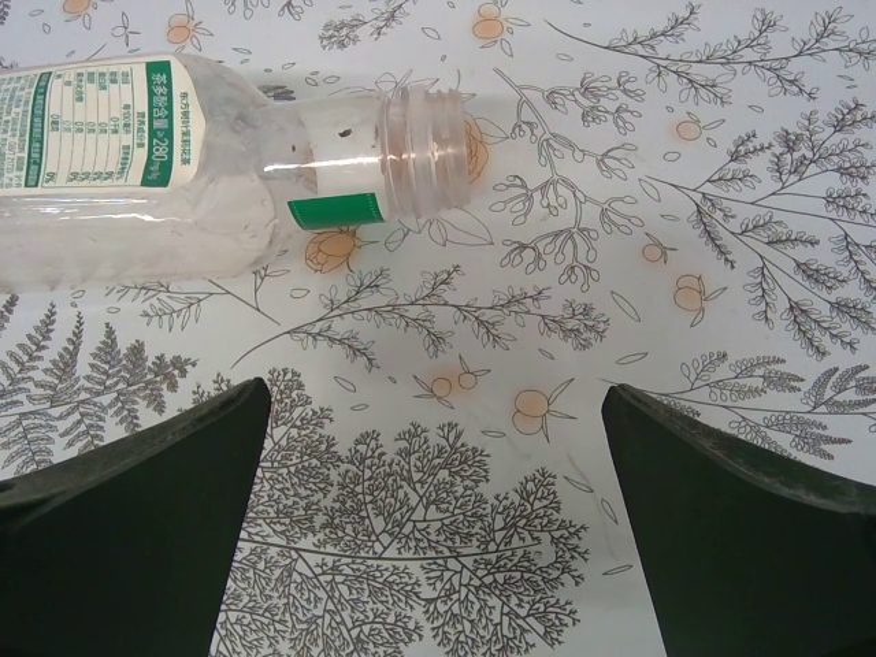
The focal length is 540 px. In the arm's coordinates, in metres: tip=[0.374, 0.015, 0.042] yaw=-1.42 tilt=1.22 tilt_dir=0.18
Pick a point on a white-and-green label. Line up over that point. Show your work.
White-and-green label: at (96, 126)
Going straight down, the gripper lands at: (443, 416)
Gap right in the picture ≈ -0.097 m
Gap up in the picture ≈ 0.073 m
Picture right, in the arm's axes = (cos(yaw), sin(yaw)) = (cos(-1.42), sin(-1.42)) = (0.150, -0.989)
Picture up, in the arm's axes = (-sin(yaw), cos(yaw)) = (0.989, 0.150)
Move = gap right × picture right + gap up × picture up = -0.097 × (0.150, -0.989) + 0.073 × (0.989, 0.150) = (0.058, 0.107) m
Goal = tip + move = (0.374, 0.015) + (0.058, 0.107) = (0.432, 0.122) m
Length of the move = √(0.058² + 0.107²) = 0.122 m
Already lined up (within 0.02 m)? 0.122 ≥ 0.02, so no
